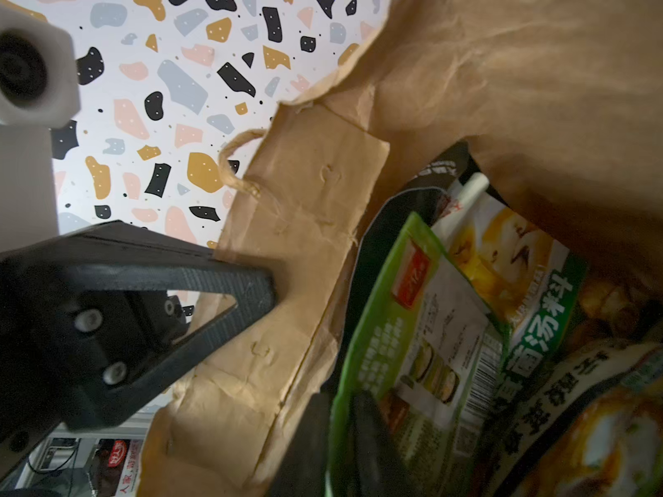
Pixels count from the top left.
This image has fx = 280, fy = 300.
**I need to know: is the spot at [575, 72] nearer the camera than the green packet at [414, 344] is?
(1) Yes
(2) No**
(1)

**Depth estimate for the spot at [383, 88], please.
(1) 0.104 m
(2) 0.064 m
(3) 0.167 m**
(1)

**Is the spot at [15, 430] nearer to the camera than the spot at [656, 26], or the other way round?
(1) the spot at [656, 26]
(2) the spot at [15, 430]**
(1)

